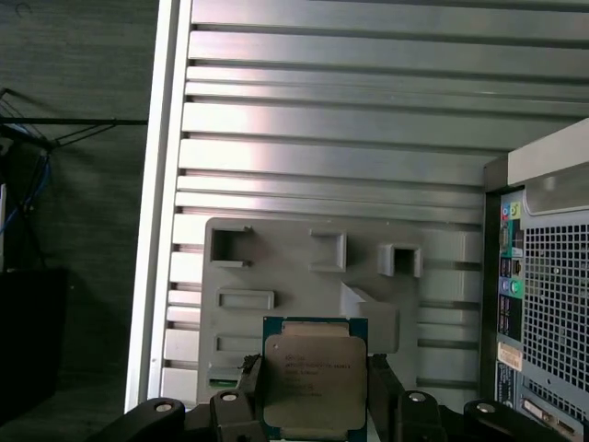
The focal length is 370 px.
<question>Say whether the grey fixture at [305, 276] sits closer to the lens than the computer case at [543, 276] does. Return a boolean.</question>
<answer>false</answer>
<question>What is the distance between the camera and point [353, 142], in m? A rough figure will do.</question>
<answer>0.38 m or so.</answer>
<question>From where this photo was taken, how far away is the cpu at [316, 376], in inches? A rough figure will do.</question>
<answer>Roughly 6 in.</answer>
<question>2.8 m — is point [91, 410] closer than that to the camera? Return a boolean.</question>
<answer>true</answer>
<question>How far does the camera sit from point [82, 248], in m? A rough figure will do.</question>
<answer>1.23 m, roughly.</answer>
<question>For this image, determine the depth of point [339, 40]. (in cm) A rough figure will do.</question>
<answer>39 cm from the camera.</answer>
